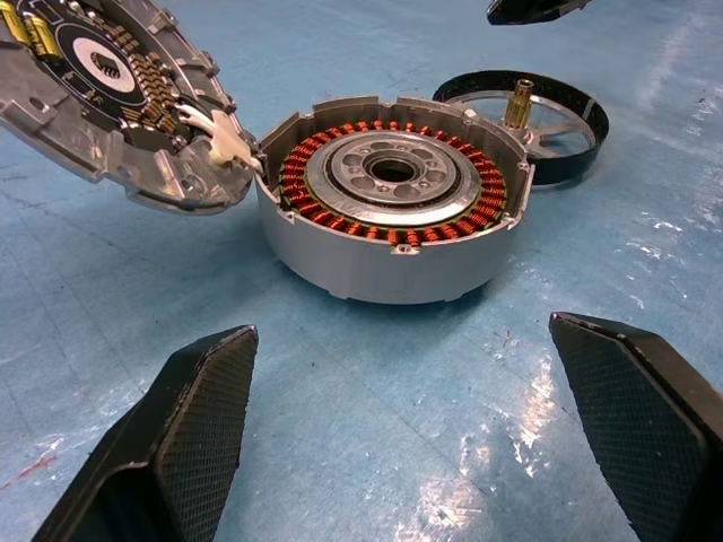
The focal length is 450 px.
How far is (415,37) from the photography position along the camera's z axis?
34.4cm

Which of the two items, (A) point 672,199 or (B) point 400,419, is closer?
(B) point 400,419

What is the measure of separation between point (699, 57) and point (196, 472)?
459 millimetres

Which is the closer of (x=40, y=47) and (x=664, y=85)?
(x=40, y=47)

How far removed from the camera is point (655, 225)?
0.187 meters

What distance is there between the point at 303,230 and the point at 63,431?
3.10 inches

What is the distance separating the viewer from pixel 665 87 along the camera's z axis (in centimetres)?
30.3

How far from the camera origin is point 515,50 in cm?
33.8

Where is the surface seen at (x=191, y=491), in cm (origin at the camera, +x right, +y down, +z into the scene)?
(-2.7, 3.4, 6.9)

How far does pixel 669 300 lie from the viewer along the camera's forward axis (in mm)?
155

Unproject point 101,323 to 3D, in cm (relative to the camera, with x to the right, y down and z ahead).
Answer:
(-8.0, 1.5, 13.3)

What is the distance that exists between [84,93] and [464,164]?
4.55 inches

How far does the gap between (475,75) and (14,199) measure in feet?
0.739

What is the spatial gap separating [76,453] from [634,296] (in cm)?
17.5

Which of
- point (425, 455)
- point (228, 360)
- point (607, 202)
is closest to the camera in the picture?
point (228, 360)

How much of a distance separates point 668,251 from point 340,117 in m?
0.140

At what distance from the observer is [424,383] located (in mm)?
125

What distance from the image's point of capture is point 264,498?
0.331 feet

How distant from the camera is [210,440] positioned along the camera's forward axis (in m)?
0.077

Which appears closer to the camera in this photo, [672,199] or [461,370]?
[461,370]

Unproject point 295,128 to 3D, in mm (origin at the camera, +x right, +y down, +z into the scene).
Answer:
(-26, -55, 168)

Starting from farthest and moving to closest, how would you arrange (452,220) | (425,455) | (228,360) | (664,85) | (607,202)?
(664,85) > (607,202) > (452,220) > (425,455) > (228,360)

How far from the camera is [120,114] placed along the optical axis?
0.108 m
